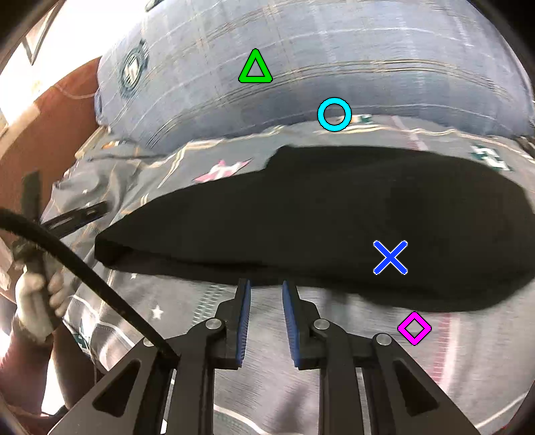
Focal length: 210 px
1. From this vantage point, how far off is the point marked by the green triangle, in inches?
roughly 11.8 inches
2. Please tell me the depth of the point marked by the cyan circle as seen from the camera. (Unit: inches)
roughly 13.2 inches
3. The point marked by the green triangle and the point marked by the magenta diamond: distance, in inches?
roughly 17.7 inches
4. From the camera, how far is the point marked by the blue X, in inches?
roughly 5.1 inches
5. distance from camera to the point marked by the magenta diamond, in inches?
roughly 4.3 inches
